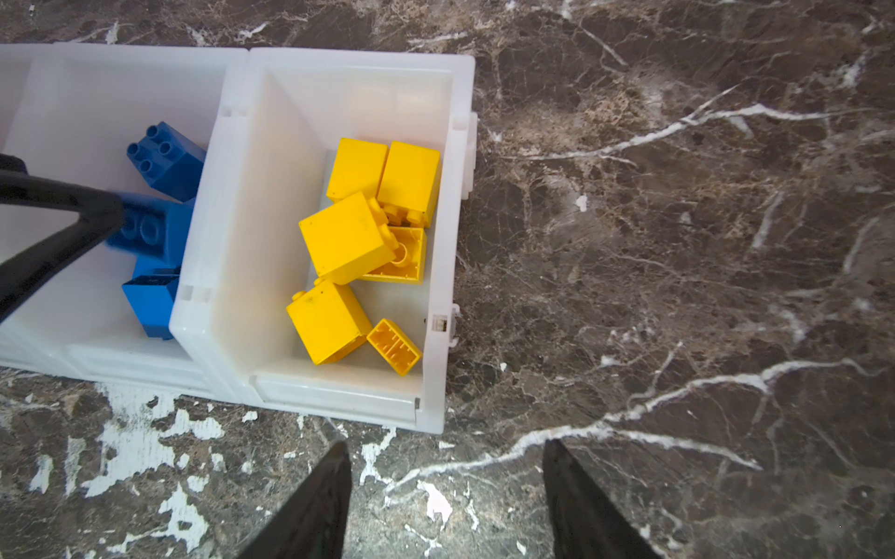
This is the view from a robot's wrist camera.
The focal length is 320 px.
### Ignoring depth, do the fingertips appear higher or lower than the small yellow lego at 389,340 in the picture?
The fingertips are lower in the picture.

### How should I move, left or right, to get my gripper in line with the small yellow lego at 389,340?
For the small yellow lego at 389,340, it's left.

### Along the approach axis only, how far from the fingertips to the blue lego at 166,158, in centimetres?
Close to 15.6 centimetres.

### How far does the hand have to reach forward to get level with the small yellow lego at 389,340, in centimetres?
Still 9.5 centimetres.

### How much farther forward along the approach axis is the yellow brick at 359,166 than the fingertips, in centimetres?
Around 14.6 centimetres to go.

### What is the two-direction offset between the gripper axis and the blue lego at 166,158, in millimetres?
To center the blue lego at 166,158 on the tool axis, the gripper moves 179 millimetres left and 61 millimetres up.

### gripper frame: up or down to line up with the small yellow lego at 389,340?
For pointing at the small yellow lego at 389,340, the required vertical shift in the end effector's frame is down.

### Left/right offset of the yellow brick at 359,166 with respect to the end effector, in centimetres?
5.1 centimetres left, roughly.

